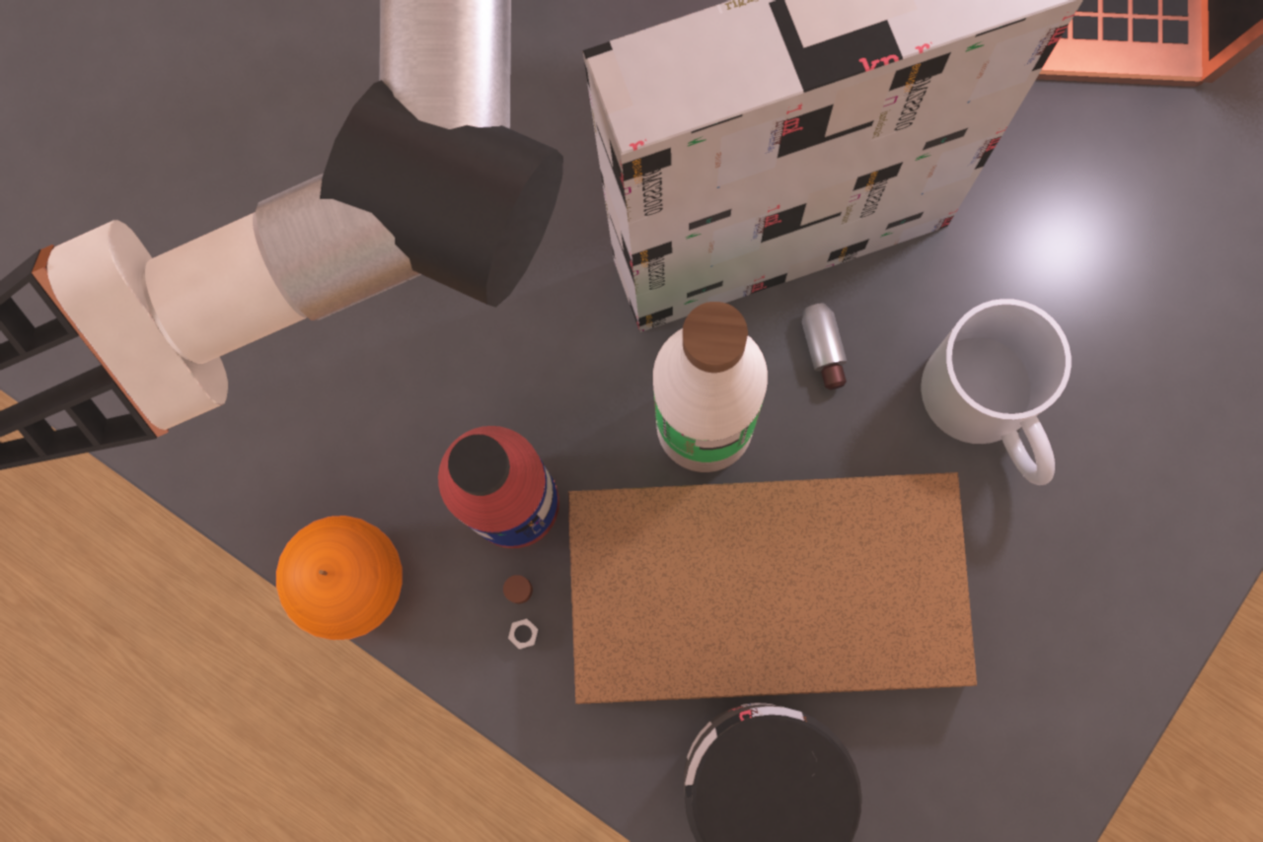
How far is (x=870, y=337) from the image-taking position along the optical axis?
2.837ft

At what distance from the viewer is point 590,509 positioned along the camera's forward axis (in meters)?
0.816

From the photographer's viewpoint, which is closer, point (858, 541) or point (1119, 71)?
point (858, 541)

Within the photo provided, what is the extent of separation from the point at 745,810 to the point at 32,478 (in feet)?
4.007

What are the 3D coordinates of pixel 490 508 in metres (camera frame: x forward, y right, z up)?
(0.722, -0.074, -0.046)

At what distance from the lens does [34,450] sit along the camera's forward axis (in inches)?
23.23

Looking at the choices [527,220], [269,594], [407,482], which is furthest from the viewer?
[269,594]

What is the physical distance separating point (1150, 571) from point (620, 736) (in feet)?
1.098

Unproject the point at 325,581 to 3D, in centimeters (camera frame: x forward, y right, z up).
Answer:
(78.0, -17.3, -9.1)

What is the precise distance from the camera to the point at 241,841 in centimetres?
153.9

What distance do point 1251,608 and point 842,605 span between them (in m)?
0.951

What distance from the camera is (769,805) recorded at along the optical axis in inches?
26.68

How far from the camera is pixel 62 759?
1562 mm

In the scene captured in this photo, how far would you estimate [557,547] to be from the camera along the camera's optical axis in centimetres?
84.7

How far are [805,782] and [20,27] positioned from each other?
707 millimetres

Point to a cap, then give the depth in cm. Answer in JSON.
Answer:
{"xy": [517, 589], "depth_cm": 82.9}

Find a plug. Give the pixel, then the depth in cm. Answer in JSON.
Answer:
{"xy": [825, 344], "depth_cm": 84.4}

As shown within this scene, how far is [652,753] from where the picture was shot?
822 millimetres

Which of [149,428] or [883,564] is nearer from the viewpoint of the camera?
[149,428]
